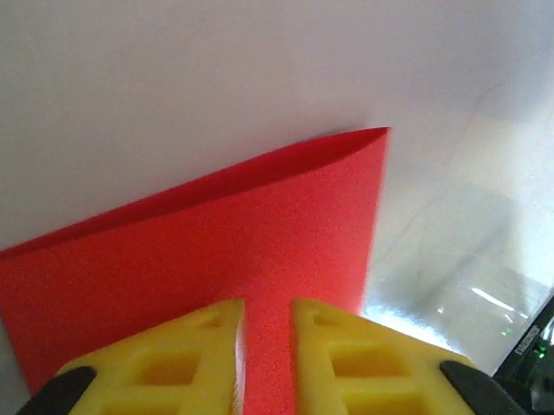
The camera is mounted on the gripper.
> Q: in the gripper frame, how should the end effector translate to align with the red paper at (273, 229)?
Centering the claw on the red paper means moving it 0.002 meters to the right and 0.009 meters up.
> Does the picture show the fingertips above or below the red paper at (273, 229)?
The fingertips appear below the red paper at (273, 229) in the picture.
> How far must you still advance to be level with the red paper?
Depth-wise, along the approach, the red paper lies in front of the fingers by 0.021 meters.
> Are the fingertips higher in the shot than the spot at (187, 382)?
Yes.
